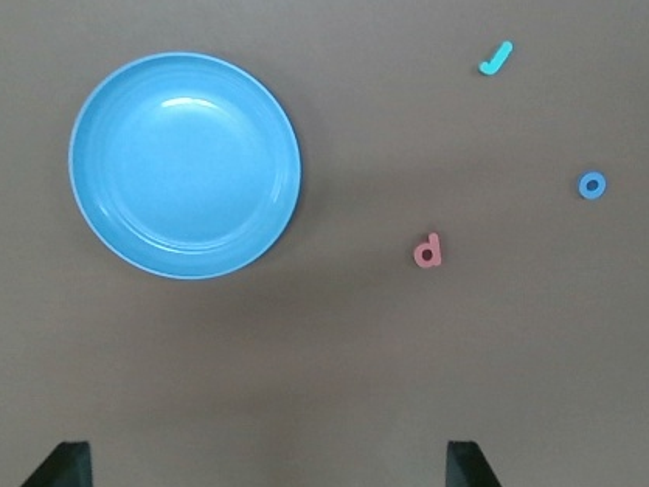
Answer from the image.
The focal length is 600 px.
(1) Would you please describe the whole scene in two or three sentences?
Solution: A round, empty blue plate sits at the upper left of a plain grey-brown surface. To its right are three small letter-like pieces: a turquoise hook-shaped one, a blue ring and a pinkish-red "d". Two dark gripper fingers show at the bottom edge.
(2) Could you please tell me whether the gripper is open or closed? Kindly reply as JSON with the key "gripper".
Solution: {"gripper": "open"}
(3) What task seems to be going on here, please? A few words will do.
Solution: Possibly putting small letters on a plate
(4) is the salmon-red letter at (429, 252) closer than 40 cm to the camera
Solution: No
